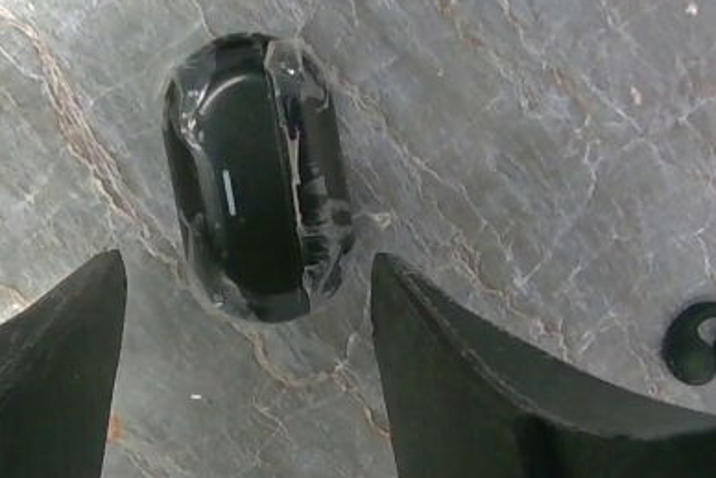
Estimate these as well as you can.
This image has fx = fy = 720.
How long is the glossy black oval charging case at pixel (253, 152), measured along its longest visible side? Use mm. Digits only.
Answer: 65
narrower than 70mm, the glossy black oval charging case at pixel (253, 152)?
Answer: yes
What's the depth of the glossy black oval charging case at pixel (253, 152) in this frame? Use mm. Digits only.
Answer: 156
